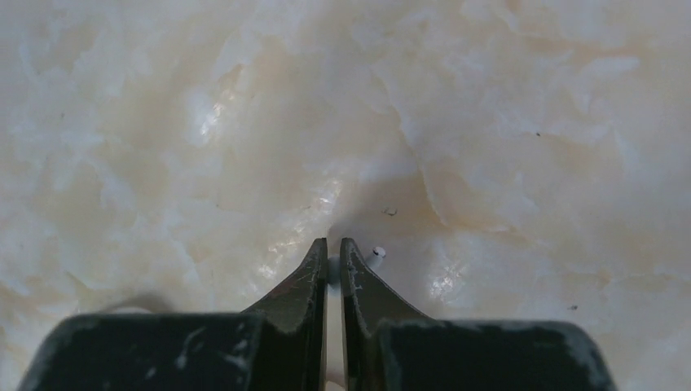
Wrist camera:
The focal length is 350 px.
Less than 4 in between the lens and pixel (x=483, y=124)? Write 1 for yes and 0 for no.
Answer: 0
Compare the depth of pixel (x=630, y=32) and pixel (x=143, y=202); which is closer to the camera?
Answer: Pixel (x=630, y=32)
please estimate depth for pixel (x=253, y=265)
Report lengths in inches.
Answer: 6.5 in
